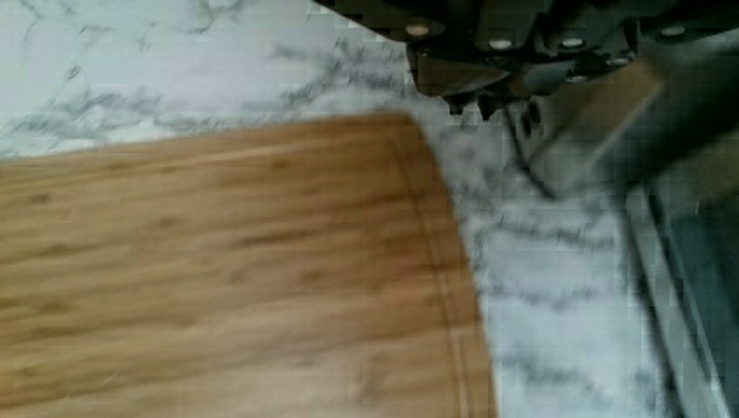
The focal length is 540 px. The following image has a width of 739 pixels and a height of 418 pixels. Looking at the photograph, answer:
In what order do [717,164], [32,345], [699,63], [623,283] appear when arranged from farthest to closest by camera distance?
[623,283] > [32,345] > [717,164] > [699,63]

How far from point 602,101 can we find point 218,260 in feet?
0.82

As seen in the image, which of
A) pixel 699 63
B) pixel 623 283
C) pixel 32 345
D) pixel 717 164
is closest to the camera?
pixel 699 63

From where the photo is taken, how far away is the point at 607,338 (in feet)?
1.23

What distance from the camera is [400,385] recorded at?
0.34 meters

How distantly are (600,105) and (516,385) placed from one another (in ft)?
0.62

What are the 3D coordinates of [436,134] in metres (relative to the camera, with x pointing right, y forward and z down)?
(0.045, 0.416, -0.053)

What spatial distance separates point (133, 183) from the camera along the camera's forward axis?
14.45 inches

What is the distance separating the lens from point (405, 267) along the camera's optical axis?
14.25 inches

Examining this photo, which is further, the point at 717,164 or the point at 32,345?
the point at 32,345

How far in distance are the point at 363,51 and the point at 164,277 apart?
23.0cm

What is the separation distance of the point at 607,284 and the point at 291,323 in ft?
0.74

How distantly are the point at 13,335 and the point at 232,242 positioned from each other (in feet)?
0.46

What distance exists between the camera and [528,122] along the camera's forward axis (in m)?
0.36

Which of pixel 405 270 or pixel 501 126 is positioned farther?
pixel 501 126

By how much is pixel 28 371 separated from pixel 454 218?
0.28 meters

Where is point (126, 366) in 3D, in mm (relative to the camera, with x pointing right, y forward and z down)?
(-153, 328, 99)

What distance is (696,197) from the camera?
0.31 metres

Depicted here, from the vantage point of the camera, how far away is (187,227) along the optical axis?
36.0 cm

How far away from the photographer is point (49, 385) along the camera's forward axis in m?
0.32

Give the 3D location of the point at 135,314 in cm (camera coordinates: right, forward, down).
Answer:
(-15.2, 33.9, 7.0)

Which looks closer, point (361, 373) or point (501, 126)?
point (361, 373)

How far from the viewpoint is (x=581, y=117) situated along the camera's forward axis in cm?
31.1
